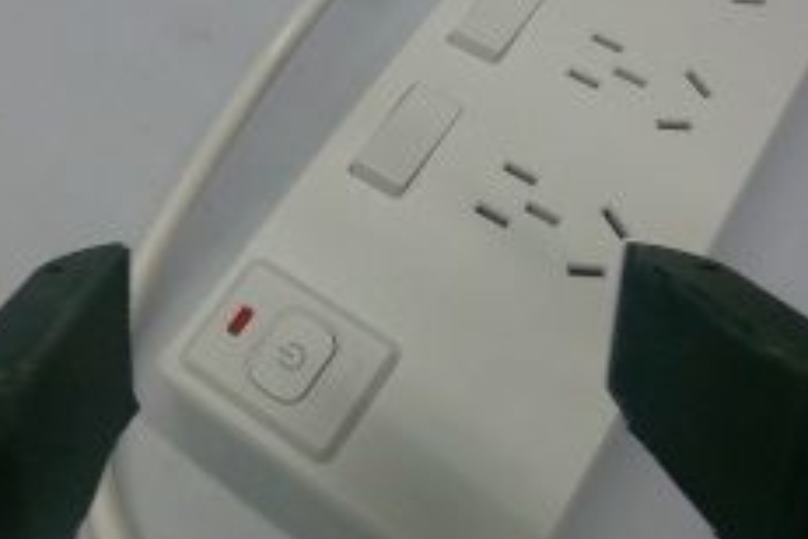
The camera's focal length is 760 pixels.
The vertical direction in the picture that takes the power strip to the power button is down.
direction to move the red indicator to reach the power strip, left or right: right
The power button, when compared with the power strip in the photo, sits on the left.
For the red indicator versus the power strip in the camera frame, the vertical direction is down.
